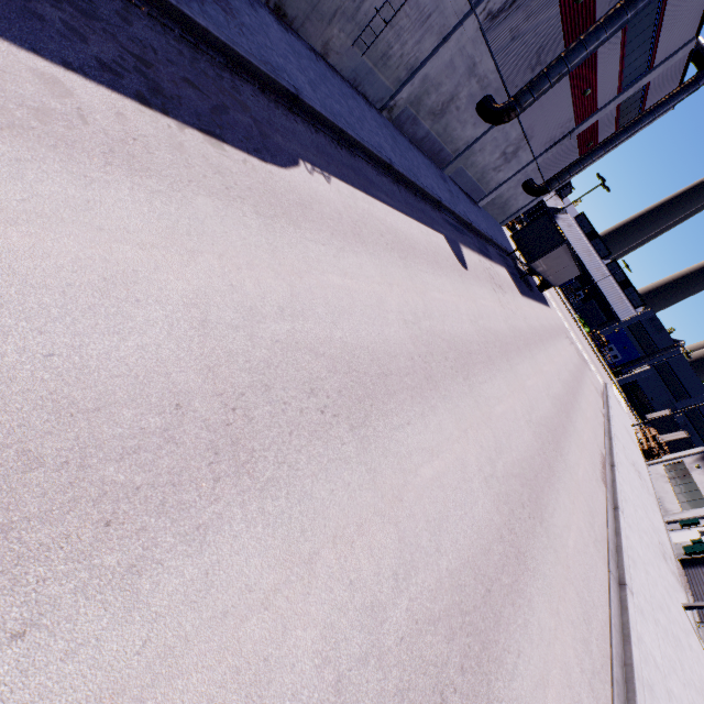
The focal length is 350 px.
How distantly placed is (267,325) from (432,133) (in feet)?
65.2

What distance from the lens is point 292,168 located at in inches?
293

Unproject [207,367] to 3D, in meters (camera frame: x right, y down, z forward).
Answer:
(-1.53, 0.17, 3.72)

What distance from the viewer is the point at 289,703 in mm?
2836

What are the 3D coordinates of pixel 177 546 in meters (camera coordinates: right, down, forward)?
(-1.38, 1.53, 2.78)

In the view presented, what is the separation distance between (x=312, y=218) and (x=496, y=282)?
50.8 ft

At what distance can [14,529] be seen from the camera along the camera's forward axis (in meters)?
2.19

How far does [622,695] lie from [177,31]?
15.4 metres

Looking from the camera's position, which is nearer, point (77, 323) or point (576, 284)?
point (77, 323)

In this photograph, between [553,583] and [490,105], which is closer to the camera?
[553,583]

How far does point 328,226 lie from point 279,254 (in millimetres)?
2190

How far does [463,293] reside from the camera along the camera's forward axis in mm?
13141

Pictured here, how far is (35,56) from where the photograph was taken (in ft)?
13.1

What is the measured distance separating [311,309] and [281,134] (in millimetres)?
4846

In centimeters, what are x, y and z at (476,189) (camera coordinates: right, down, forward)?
(981, -1276, 2767)

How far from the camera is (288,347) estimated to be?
4.79 m

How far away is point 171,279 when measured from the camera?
3.91 metres

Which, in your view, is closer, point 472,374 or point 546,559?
point 546,559

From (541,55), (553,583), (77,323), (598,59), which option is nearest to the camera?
(77,323)

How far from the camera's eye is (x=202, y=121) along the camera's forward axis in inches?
230

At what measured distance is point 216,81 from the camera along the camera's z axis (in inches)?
268

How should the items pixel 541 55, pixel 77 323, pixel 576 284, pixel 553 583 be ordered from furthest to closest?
pixel 576 284 > pixel 541 55 > pixel 553 583 > pixel 77 323

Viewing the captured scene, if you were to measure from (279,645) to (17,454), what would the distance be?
2506mm
